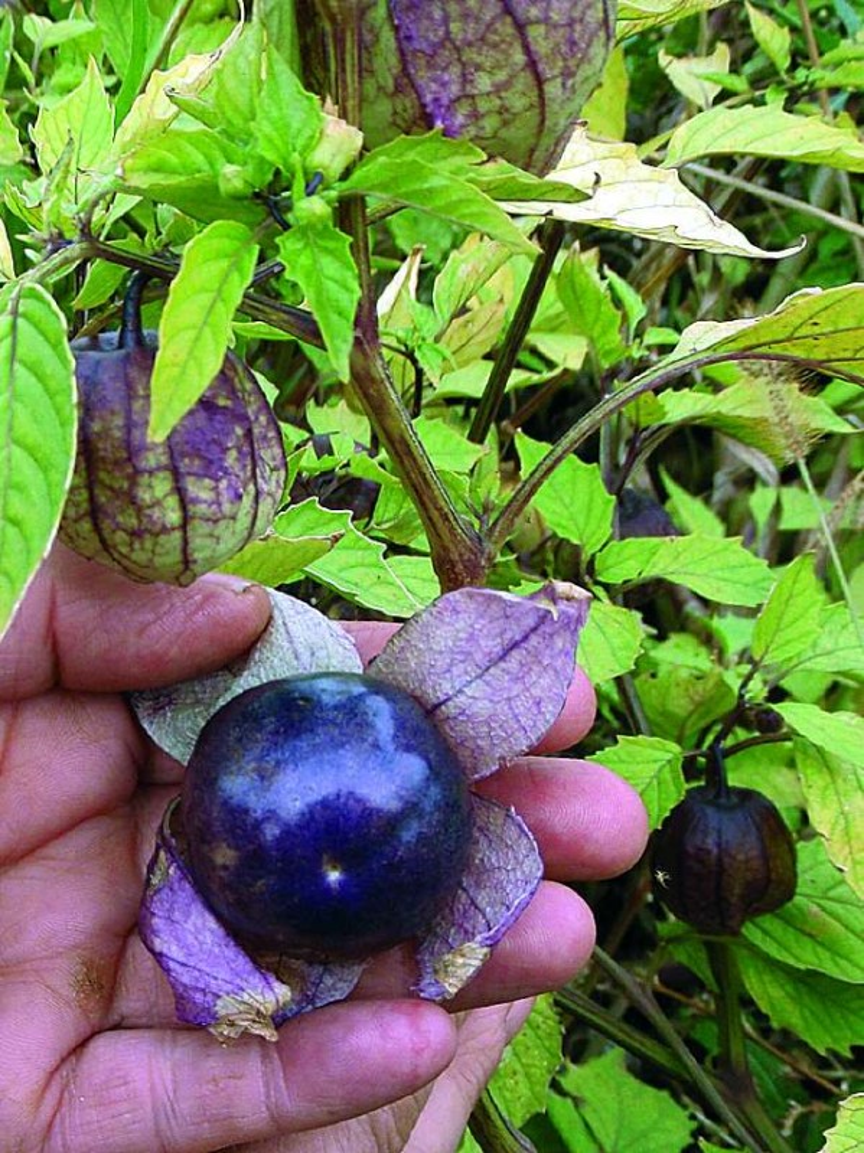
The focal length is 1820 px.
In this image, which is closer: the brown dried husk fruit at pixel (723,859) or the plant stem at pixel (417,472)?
the plant stem
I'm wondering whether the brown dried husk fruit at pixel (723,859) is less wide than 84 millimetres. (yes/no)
yes
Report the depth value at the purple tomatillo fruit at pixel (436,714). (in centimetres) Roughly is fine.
approximately 33 centimetres
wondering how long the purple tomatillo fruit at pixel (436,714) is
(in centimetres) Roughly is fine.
approximately 10 centimetres
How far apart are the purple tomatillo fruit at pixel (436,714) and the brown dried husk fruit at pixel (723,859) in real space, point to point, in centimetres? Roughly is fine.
approximately 13 centimetres
